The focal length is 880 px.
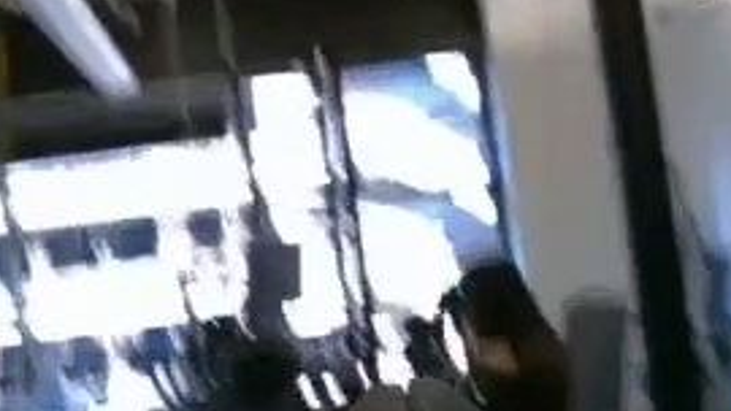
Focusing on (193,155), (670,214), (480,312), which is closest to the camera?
(670,214)

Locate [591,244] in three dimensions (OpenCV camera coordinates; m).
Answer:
(1.076, 0.195, 4.247)

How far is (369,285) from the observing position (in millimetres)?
4402

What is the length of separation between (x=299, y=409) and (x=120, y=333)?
3.871 metres

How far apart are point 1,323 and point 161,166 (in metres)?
1.112

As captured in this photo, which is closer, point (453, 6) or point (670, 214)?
point (670, 214)

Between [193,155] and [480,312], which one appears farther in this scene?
[193,155]

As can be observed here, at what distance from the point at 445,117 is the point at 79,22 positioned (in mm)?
1923

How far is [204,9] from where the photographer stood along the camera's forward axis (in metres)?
4.525

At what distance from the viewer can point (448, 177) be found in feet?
14.747

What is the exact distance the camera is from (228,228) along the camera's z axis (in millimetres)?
4405

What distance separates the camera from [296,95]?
451.3 cm

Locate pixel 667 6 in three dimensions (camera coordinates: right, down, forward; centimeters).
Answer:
(150.5, -98.9, 452.8)

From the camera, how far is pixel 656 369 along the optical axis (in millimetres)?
764

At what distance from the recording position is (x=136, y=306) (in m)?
4.323

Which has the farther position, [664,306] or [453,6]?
[453,6]

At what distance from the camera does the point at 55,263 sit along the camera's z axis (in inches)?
169.82

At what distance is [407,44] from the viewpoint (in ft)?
15.041

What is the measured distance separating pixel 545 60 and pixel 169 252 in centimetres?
208.5

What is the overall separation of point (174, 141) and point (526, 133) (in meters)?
1.747

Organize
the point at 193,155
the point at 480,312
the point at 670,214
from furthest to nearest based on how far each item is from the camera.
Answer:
1. the point at 193,155
2. the point at 480,312
3. the point at 670,214

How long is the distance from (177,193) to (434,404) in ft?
14.513

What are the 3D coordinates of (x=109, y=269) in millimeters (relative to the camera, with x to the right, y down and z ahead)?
(-1286, 322, 4333)
